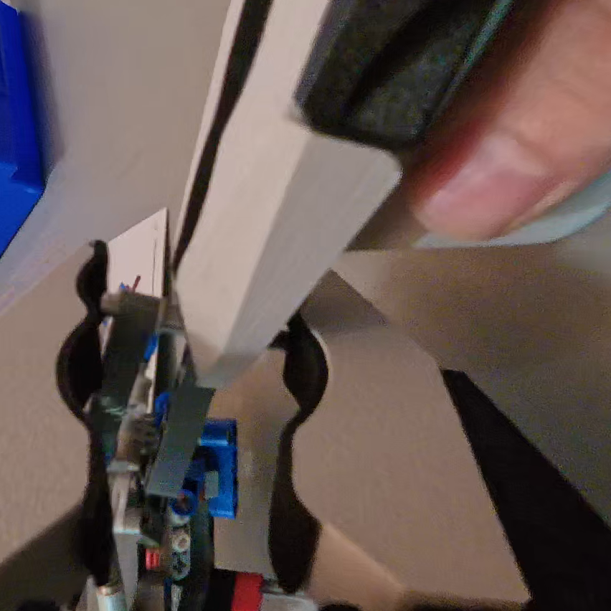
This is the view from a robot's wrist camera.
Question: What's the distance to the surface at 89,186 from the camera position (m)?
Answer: 0.311 m

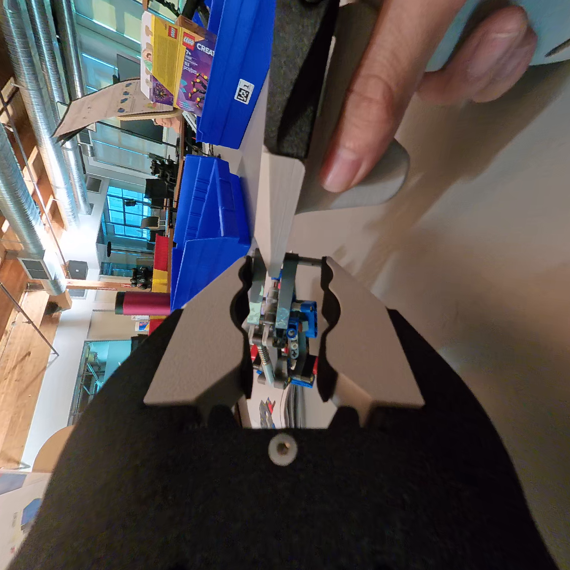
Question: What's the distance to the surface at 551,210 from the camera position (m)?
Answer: 0.097 m

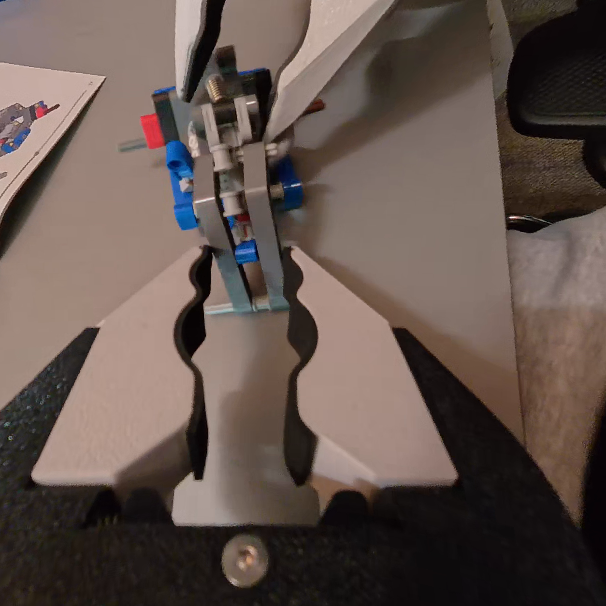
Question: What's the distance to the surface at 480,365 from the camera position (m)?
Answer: 0.154 m

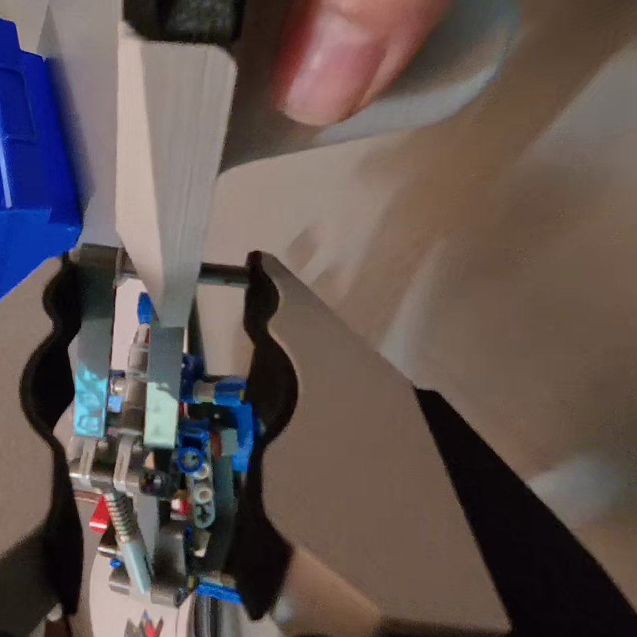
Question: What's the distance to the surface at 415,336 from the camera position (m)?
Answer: 0.175 m

